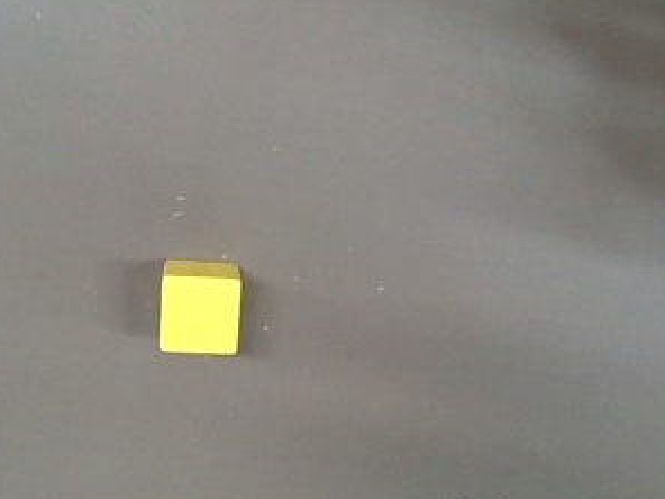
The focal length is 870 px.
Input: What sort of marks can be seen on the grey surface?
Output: Small, pale specks
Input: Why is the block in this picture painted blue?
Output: The block isn't blue; it's yellow.
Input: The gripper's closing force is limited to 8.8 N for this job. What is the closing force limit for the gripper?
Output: 8.8 N
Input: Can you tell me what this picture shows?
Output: A single yellow block sits on a plain grey surface, with a few tiny pale specks scattered around it.
Input: Please compute the straight-line distance between the block at column 203, row 309 and pixel column 149, row 234. Answer in a sentence.
Output: The distance separating the block at column 203, row 309 and pixel column 149, row 234 is roughly 0.072m.
